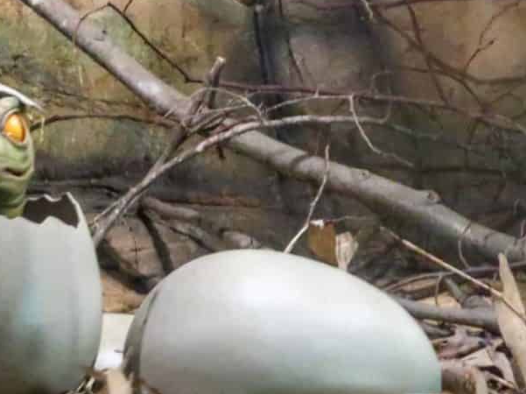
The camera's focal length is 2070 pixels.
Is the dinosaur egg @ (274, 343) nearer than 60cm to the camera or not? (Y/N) N
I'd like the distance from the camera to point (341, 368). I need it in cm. 114.7cm
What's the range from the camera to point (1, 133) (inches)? 45.3in
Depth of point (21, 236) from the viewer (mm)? 1147mm
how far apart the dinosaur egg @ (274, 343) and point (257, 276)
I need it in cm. 4.9cm
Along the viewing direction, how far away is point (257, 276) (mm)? 1171mm
